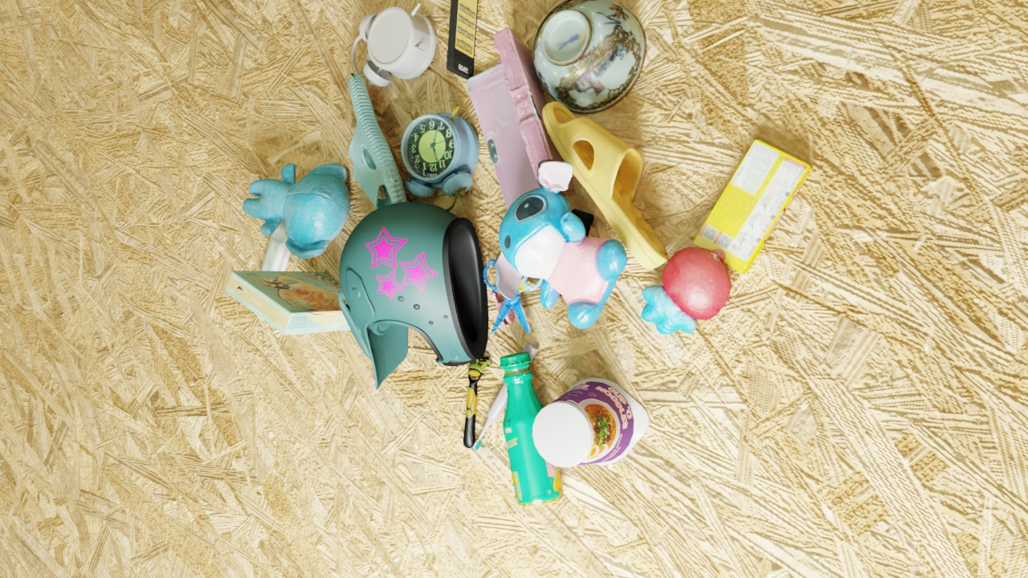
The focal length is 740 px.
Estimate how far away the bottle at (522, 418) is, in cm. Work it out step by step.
Opposite edges: (512, 354), (541, 502)
True size ≈ 21.3 cm
Apparent size = sqrt((541 - 512)^2 + (502 - 354)^2) = 151 px
Distance from the camera = focal length * true size / apparent size = 740 * 21.3 / 151 = 104.4 cm
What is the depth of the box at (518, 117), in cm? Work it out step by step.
Opposite edges: (505, 29), (508, 206)
True size ≈ 25.3 cm
Apparent size = sqrt((508 - 505)^2 + (206 - 29)^2) = 177 px
Distance from the camera = focal length * true size / apparent size = 740 * 25.3 / 177 = 105.8 cm
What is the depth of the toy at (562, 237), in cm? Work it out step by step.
Opposite edges: (572, 175), (499, 317)
True size ≈ 21.0 cm
Apparent size = sqrt((572 - 499)^2 + (317 - 175)^2) = 160 px
Distance from the camera = focal length * true size / apparent size = 740 * 21.0 / 160 = 97.1 cm
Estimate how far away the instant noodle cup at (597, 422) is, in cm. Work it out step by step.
Opposite edges: (533, 422), (648, 422)
True size ≈ 15.3 cm
Apparent size = 648 - 533 = 115 px
Distance from the camera = focal length * true size / apparent size = 740 * 15.3 / 115 = 98.5 cm
